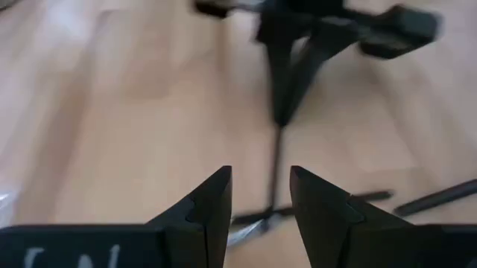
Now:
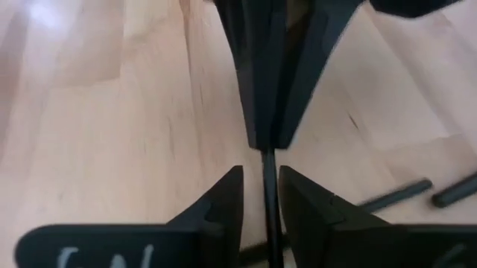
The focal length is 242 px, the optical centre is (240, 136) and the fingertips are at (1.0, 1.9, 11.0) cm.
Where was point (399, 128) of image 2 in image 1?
[377, 157]
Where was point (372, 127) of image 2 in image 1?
[356, 154]
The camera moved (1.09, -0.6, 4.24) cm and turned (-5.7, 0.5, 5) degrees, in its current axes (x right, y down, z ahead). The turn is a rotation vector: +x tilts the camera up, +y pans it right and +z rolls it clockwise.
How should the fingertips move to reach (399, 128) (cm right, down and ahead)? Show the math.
Match in image 1: (377, 157)
Lens distortion: small
Without the rotation = (377, 157) rotated by (5.7, -0.5, -5) degrees = (374, 121)
Parallax in x = 374 - 399 = -25 px
Pixels from centre = 374 - 240 = 134 px
Depth = (focal length × move right - pixels from centre × move ahead) / parallax = (242 × 1.09 - 134 × 4.24) / (-25) = (263.78 - 568.16) / (-25) = -304.38 / (-25) = 12.2 cm
Right of the camera = (x - centre x) × depth / focal length = (399 - 240) × 12.2 / 242 = 8.0 cm
Down from the camera = (y - centre y) × depth / focal length = (128 - 136) × 12.2 / 242 = -0.4 cm
From the fingertips = (right, down, depth) - fingertips = (8.0, -0.4, 12.2) - (1.0, 1.9, 11.0) = (7.0, -2.3, 1.2) cm
Is that point where the fingertips would close? no
